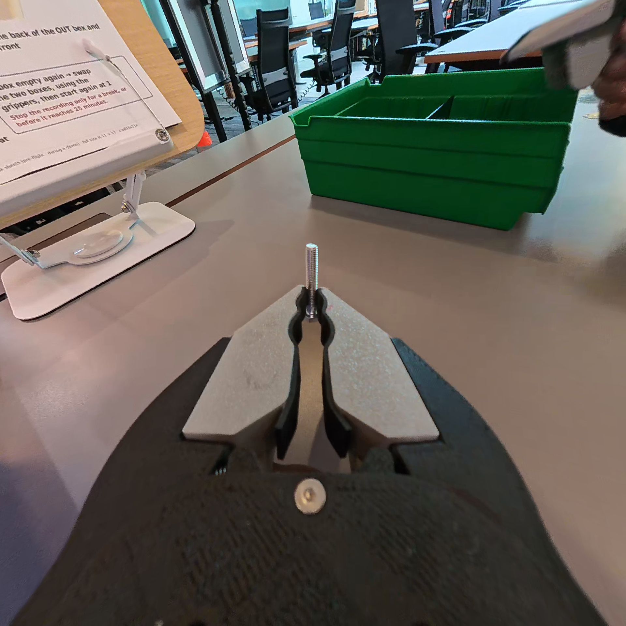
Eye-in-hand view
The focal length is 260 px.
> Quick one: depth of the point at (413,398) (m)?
The depth is 0.073 m.
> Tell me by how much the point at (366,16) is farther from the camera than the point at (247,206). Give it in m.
Estimated 3.803 m.
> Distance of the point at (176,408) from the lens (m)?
That's 0.070 m.
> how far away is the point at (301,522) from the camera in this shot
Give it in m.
The point at (301,522) sits about 0.046 m away.
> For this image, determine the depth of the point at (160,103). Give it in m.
About 0.280 m from the camera.
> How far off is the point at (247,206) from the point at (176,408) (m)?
0.390 m or so.
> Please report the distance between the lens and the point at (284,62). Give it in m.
Somewhere near 2.563 m.
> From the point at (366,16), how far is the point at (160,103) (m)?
It's about 6.080 m.
